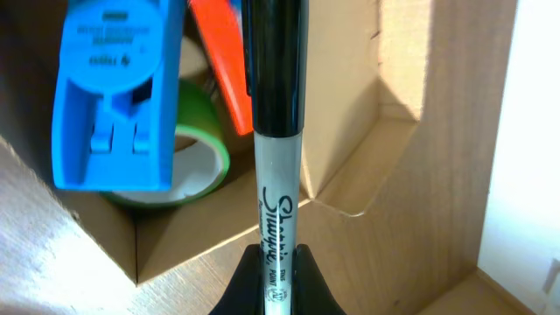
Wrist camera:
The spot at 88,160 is 3.6 in above the table.
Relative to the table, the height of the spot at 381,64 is 1.6 in.
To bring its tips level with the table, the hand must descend 7.4 in.
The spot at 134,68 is 3.6 in above the table.
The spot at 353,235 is 0.0 in above the table.
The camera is 9.8 in above the table.
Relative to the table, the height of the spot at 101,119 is 3.2 in.
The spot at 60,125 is 3.5 in above the table.
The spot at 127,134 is 3.6 in above the table.
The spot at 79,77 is 3.3 in above the table.
